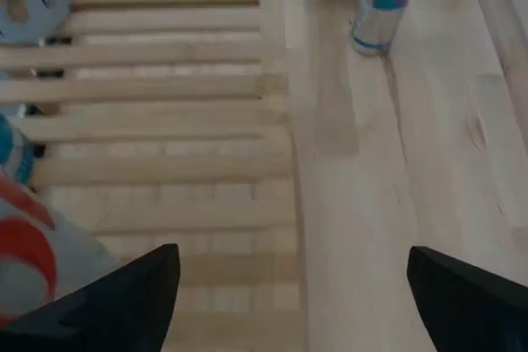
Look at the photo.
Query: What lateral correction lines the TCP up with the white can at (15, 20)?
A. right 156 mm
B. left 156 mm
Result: B
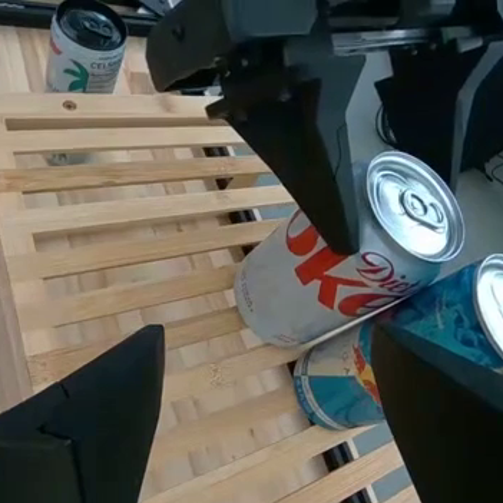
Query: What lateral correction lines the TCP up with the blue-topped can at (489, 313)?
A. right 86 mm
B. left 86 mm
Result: A
